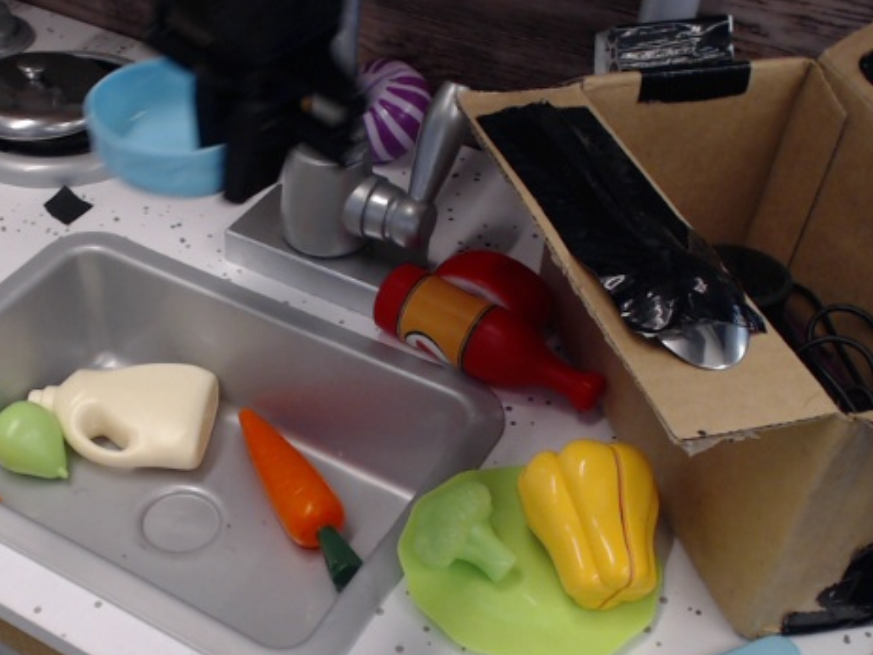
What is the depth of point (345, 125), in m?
0.406
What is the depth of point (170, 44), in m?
0.440
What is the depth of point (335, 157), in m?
0.413
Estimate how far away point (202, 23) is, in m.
0.416
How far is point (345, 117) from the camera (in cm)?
40.3
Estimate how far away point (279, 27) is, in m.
0.398
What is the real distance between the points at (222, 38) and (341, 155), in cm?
5.9
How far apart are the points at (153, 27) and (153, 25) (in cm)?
0.1
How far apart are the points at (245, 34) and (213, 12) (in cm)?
1.6
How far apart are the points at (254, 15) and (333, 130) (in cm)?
4.8
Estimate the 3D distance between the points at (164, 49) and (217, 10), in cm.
4.7
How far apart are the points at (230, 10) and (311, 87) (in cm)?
3.9
